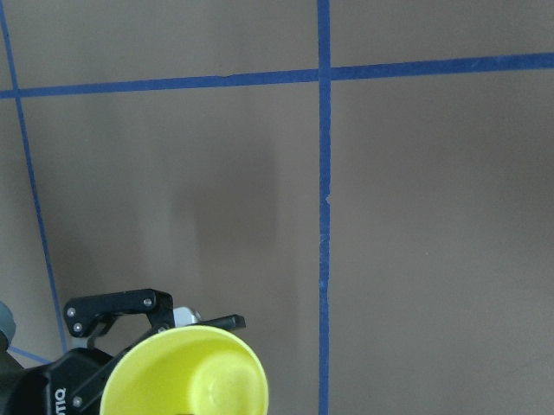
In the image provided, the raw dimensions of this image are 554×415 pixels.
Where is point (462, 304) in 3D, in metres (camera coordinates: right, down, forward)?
(0.149, 0.079, 0.320)

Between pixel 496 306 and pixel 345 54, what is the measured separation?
22.9cm

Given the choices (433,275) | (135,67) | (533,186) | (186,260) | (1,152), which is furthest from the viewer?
(1,152)

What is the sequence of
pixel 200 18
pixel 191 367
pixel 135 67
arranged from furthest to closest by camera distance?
pixel 135 67 → pixel 200 18 → pixel 191 367

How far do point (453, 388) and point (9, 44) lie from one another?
0.596 meters

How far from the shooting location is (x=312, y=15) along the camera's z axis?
12.36 inches

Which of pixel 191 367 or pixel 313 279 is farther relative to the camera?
pixel 313 279

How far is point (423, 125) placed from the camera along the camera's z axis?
300mm

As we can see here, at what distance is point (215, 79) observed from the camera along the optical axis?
0.364 metres

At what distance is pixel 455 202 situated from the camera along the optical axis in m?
0.303

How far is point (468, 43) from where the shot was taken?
27.4cm

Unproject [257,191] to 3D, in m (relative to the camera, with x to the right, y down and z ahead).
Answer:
(-0.018, -0.014, 0.375)

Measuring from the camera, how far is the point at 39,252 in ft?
1.790

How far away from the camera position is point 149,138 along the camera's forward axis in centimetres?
41.4

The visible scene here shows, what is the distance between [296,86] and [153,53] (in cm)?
15.3

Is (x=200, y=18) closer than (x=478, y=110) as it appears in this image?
No

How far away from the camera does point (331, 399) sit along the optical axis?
398mm

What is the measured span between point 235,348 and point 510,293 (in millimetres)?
216

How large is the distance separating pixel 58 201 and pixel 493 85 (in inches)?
19.17

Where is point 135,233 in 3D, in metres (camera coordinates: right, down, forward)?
(-0.162, 0.031, 0.457)

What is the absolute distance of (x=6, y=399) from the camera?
23.0 centimetres

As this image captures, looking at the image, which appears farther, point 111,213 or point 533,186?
point 111,213
